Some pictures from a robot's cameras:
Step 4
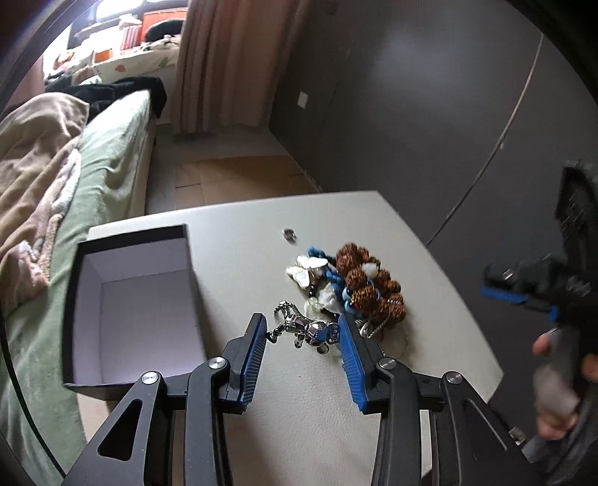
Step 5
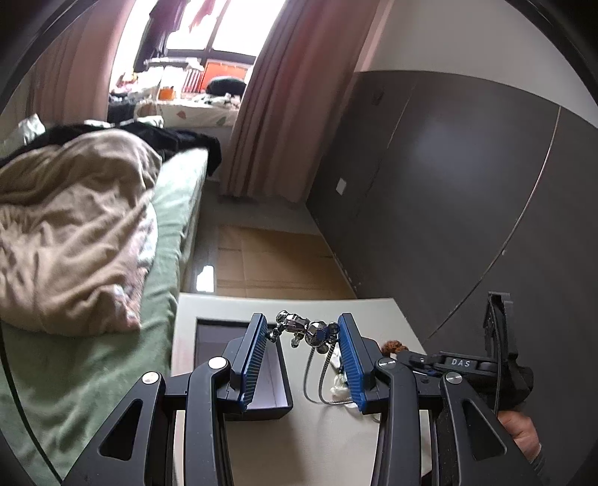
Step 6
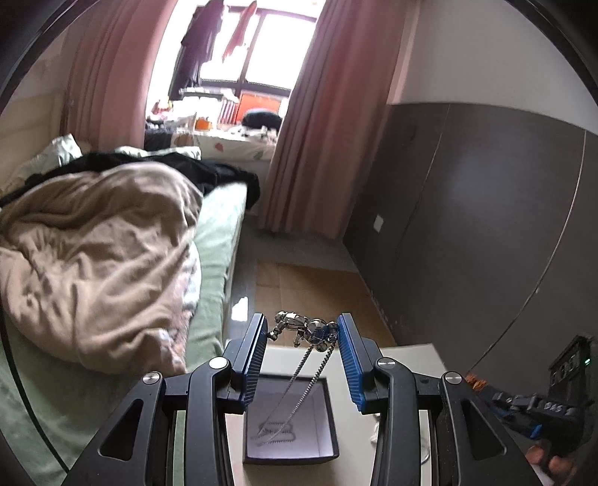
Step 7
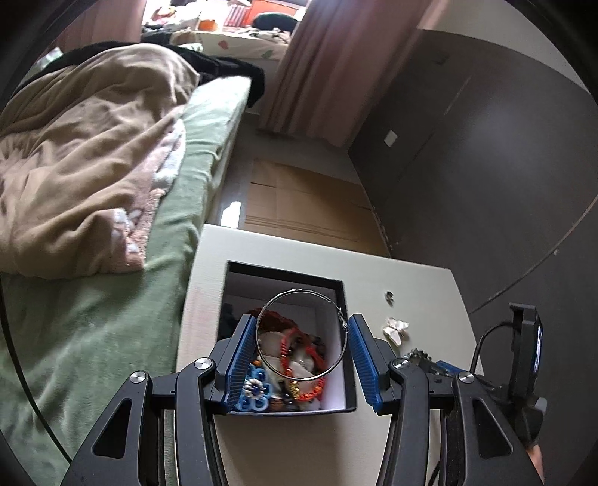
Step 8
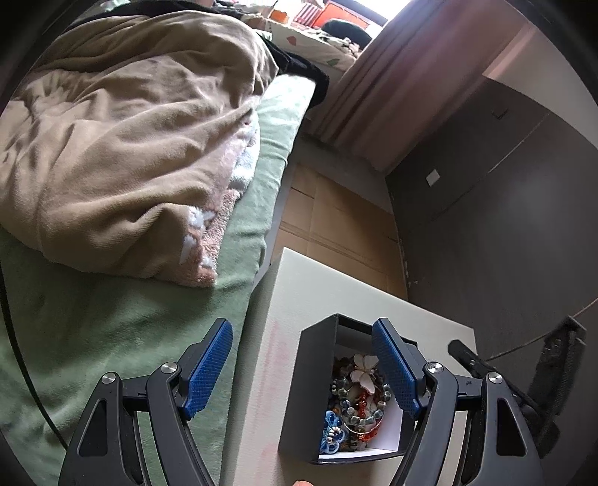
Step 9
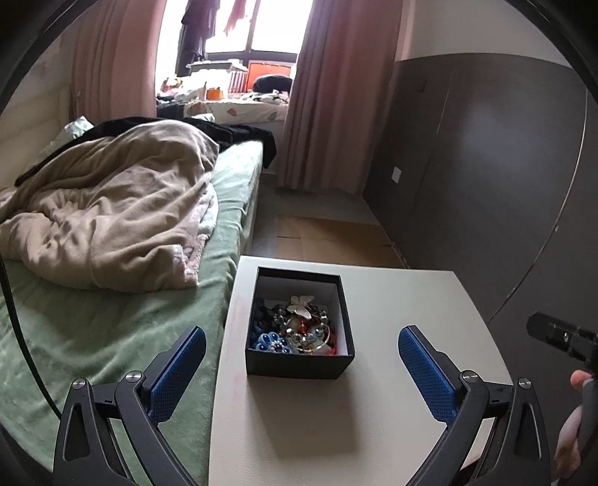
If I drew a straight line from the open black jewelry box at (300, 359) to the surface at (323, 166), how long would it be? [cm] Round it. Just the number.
154
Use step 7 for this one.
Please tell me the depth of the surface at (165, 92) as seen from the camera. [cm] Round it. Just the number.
30
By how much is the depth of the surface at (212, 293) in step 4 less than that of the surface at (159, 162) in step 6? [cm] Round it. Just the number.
65
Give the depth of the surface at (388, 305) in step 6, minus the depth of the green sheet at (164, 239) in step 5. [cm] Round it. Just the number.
71
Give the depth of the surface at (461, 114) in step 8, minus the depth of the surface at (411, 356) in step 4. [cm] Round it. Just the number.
74
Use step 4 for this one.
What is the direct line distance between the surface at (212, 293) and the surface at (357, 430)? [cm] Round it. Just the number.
17
